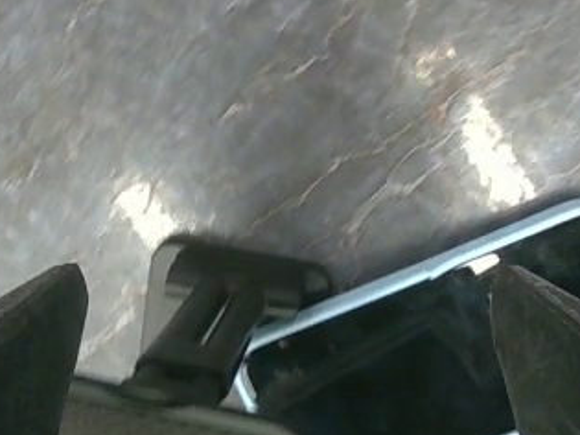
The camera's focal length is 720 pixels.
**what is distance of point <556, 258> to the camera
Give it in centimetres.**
25.8 cm

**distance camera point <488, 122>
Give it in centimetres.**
25.9 cm

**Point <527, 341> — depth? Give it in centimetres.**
12.6 cm

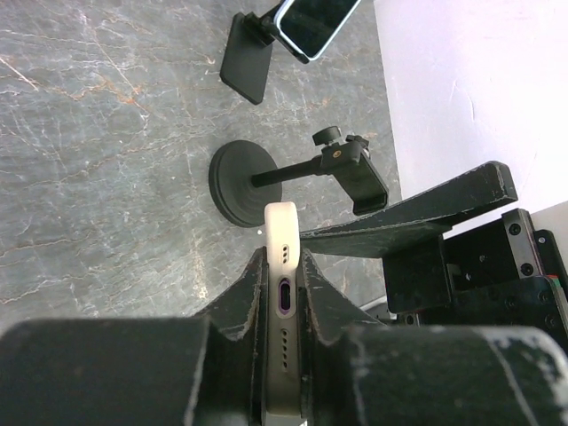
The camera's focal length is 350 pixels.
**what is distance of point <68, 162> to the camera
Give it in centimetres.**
30.1 cm

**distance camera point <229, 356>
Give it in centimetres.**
4.9 cm

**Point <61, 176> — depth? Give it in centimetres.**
29.6 cm

